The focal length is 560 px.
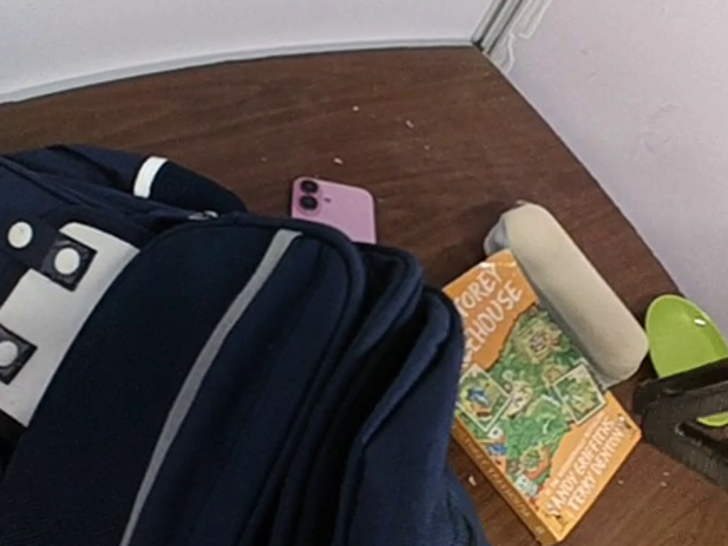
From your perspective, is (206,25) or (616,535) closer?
(616,535)

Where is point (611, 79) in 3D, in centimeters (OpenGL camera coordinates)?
(32.1, 25.7, -66.0)

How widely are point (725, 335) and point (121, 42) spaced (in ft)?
2.51

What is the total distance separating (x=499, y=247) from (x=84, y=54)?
421 millimetres

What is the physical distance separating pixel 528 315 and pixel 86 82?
0.45 meters

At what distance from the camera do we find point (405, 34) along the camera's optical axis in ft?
2.28

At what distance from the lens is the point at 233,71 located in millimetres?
533

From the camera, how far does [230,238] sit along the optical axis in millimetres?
213

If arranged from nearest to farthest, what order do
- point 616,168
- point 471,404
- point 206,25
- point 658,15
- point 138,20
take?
point 471,404
point 138,20
point 206,25
point 658,15
point 616,168

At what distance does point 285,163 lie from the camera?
0.48m

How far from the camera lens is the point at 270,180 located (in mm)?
465

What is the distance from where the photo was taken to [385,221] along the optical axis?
18.98 inches

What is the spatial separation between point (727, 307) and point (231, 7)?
0.67 m

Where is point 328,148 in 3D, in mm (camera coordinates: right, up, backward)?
(-33, 115, -513)

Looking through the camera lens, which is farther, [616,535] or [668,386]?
[616,535]

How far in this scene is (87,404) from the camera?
193mm

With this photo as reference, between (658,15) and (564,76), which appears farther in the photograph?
(564,76)

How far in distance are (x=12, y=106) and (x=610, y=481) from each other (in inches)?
23.83

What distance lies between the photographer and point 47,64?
0.44m

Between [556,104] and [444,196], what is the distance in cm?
33.3

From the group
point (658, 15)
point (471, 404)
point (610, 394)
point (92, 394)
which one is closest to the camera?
point (92, 394)

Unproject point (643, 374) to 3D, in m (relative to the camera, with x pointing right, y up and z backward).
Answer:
(0.269, -0.094, -0.489)

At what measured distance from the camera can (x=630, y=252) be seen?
59.1 centimetres
